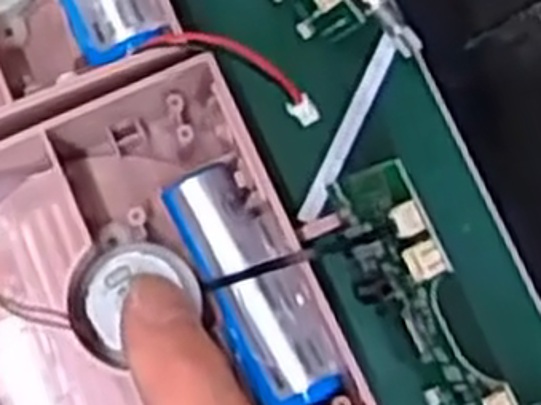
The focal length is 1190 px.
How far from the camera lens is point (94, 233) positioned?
323 mm

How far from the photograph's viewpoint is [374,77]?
34.4 cm

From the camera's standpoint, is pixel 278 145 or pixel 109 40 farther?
pixel 278 145

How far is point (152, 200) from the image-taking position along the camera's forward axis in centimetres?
32.8

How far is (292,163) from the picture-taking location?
34.7cm

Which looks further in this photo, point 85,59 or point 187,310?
point 85,59

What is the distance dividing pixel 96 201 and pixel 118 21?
0.051m

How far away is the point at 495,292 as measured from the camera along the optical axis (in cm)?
34.8

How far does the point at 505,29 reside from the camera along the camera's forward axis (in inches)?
18.95

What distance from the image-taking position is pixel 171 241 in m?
0.325

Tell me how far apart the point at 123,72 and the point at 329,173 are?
0.075 m

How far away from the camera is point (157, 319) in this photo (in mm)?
283

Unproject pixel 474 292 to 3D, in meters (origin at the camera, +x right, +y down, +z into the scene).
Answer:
(0.058, 0.025, 0.348)

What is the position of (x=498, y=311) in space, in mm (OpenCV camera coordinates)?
(64, 31, 346)

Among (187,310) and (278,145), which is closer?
(187,310)

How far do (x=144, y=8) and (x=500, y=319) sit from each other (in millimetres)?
133

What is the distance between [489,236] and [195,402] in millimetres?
121

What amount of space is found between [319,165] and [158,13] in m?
0.066

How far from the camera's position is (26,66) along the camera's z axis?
0.328 meters

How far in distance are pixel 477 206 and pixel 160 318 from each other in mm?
113

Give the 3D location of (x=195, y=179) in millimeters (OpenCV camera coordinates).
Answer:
(-20, -6, 311)
